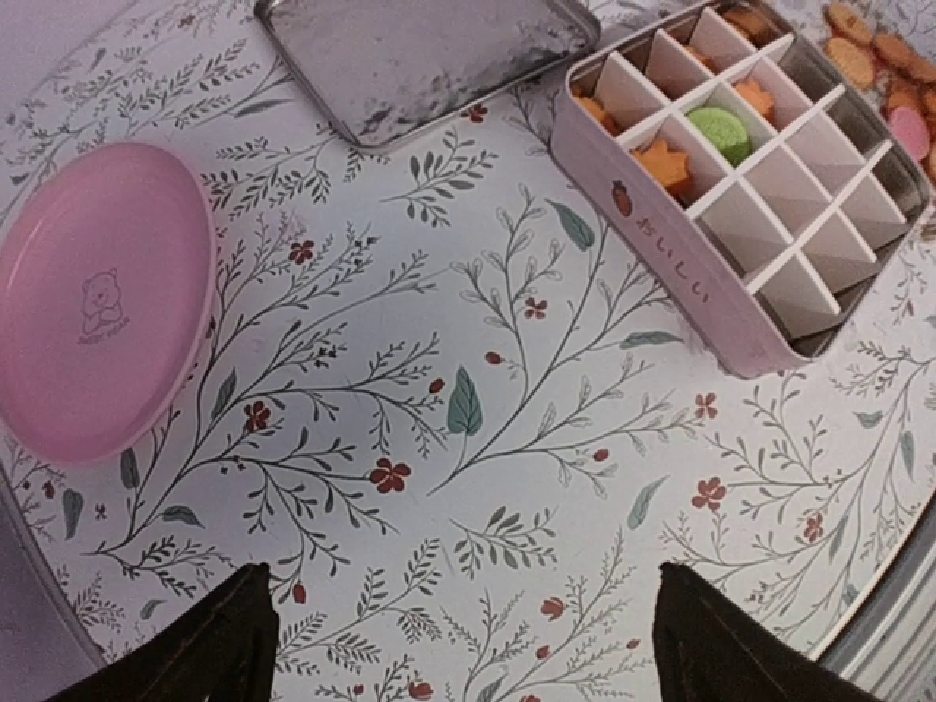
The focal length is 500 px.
If the camera image were accidentally flipped horizontally twice, which side of the gripper would the green cookie at pixel [717, 123] be on, left or right?
[A] right
[B] left
A
In a left-right mirrored copy of this photo, which side shows the green cookie at pixel [717, 123], left or right?
[A] right
[B] left
B
Suppose the robot wants the plate at pixel [108, 256] to leave its view as fast as possible. Should it rotate the camera left or right?
[A] left
[B] right
B
